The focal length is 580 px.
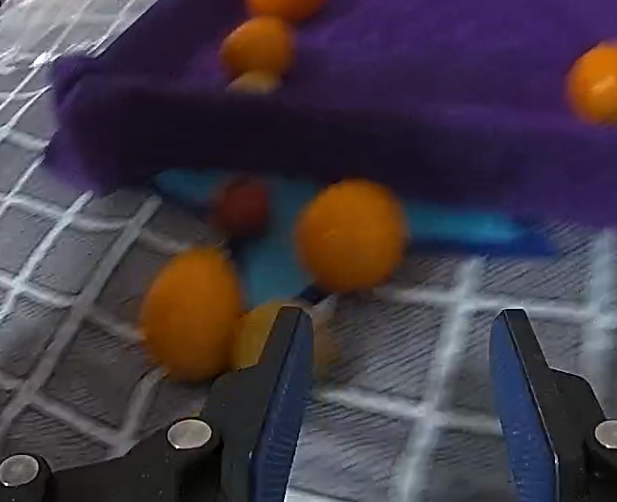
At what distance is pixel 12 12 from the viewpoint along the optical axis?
1.213 ft

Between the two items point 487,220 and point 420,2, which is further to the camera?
point 420,2

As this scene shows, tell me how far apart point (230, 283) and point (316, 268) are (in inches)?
1.05

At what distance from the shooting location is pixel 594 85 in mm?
187

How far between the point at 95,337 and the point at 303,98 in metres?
0.11

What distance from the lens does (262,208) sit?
0.666 feet

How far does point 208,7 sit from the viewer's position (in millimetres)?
302

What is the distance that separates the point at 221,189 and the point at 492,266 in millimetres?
97

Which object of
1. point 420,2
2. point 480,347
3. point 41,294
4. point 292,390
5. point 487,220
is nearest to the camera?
point 292,390

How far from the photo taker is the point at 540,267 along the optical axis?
0.577 ft

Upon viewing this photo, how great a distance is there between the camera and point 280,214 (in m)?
0.21

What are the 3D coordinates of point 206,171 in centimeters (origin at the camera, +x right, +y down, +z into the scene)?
(-4.2, -3.1, 23.3)

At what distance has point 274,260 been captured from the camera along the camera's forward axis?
0.20 metres

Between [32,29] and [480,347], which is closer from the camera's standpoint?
[480,347]

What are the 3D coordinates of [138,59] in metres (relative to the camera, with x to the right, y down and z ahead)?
(-0.085, -0.090, 0.264)

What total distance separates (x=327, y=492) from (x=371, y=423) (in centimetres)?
2.3

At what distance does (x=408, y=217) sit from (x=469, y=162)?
0.03 metres

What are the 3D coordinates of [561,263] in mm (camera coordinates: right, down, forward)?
(81, 5, 174)

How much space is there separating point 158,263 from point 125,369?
4.5 centimetres

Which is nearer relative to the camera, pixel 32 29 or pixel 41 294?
pixel 41 294

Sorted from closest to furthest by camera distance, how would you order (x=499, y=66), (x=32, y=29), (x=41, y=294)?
1. (x=41, y=294)
2. (x=499, y=66)
3. (x=32, y=29)

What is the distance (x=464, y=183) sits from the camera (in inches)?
7.42

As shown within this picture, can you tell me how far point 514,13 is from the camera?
0.27 meters
